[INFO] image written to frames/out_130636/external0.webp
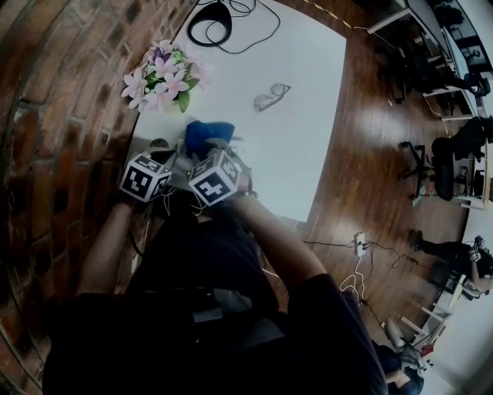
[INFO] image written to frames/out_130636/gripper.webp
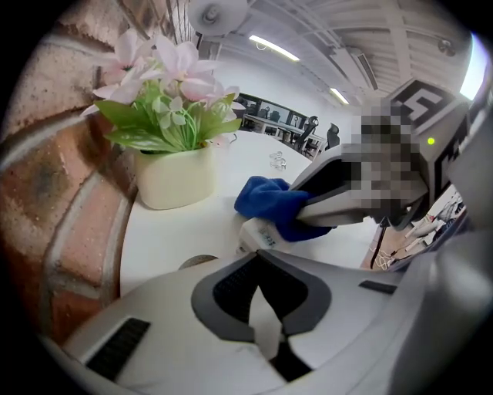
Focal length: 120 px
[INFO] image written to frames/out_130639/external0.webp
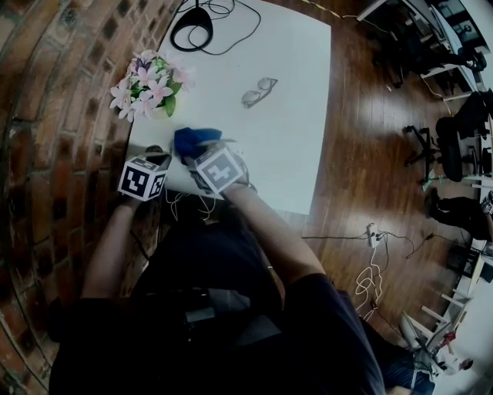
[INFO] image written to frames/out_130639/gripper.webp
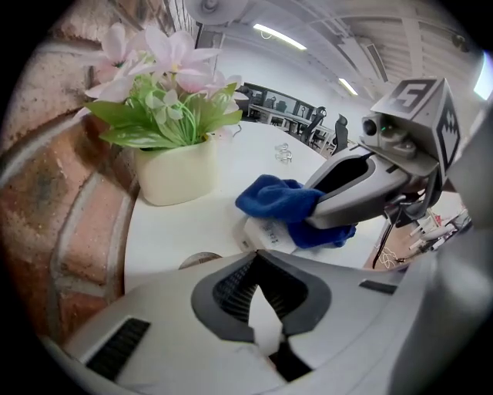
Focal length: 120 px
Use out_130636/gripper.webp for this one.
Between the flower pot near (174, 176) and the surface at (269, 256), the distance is 14 centimeters.
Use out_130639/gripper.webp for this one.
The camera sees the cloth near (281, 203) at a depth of 10 centimeters.
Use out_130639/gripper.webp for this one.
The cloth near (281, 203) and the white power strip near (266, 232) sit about 4 centimeters from each other.
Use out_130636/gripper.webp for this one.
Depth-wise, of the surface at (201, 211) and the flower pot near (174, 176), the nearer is the flower pot near (174, 176).
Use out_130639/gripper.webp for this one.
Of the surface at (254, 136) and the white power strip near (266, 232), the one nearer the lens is the white power strip near (266, 232).
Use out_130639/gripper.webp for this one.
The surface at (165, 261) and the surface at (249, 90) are 326 centimeters apart.
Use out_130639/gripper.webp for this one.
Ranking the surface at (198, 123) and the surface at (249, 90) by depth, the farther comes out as the surface at (249, 90).
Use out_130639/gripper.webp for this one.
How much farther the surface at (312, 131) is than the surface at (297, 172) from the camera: 156 centimeters.
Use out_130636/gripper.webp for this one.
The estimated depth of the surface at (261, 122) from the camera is 215 centimeters.
